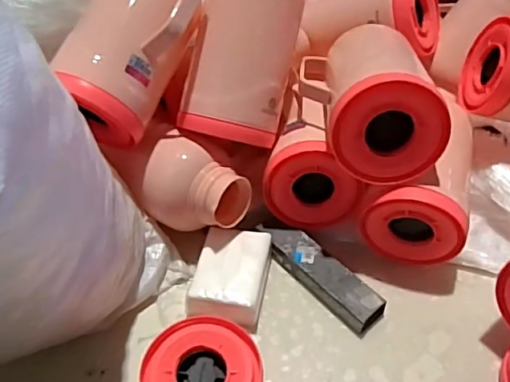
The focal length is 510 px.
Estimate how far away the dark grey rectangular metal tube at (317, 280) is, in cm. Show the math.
Opposite edges: (258, 226), (371, 326)
Actual size: about 19.8 cm
Size in pixels = sqrt((371 - 258)^2 + (326 - 226)^2) = 151 px
Depth = focal length * actual size / size in pixels = 510 * 19.8 / 151 = 66.9 cm
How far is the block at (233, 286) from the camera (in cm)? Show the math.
Opposite edges: (266, 232), (245, 329)
Actual size: about 12.5 cm
Size in pixels = sqrt((266 - 245)^2 + (329 - 232)^2) = 99 px
Depth = focal length * actual size / size in pixels = 510 * 12.5 / 99 = 64.4 cm
